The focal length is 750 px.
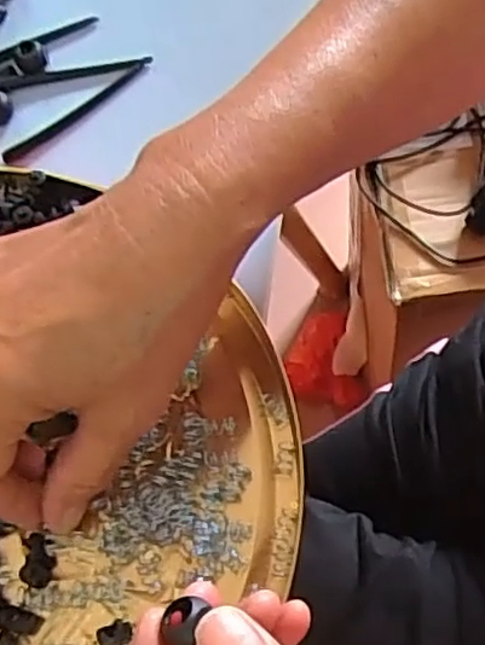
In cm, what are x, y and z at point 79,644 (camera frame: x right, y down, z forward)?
(-6.2, 12.2, 27.7)

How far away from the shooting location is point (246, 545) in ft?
0.94

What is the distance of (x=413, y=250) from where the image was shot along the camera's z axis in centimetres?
61.2

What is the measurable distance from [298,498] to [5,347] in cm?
12.5

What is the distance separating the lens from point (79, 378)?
244 millimetres

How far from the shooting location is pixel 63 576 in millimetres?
291

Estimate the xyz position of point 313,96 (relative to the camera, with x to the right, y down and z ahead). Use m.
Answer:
(0.025, -0.075, 0.264)

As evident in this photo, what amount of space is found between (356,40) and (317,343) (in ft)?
2.42

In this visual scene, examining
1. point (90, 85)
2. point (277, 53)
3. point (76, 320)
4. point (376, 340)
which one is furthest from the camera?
point (376, 340)

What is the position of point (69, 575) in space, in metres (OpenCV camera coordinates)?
(-0.067, 0.100, 0.290)

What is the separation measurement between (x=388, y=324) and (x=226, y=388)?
0.41 metres

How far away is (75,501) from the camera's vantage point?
0.935 feet

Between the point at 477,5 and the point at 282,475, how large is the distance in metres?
0.19

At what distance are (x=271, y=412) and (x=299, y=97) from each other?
0.404 feet

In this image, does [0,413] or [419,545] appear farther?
[419,545]

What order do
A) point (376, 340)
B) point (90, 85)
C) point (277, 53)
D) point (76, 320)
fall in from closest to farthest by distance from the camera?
point (76, 320)
point (277, 53)
point (90, 85)
point (376, 340)

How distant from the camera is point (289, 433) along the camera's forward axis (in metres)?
0.31

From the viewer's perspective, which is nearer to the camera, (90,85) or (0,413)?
(0,413)

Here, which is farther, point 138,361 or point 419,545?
point 419,545

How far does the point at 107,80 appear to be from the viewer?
0.40m

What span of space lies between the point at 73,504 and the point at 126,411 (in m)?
0.06

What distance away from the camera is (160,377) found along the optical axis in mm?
253

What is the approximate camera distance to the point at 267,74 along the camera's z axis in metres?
0.27
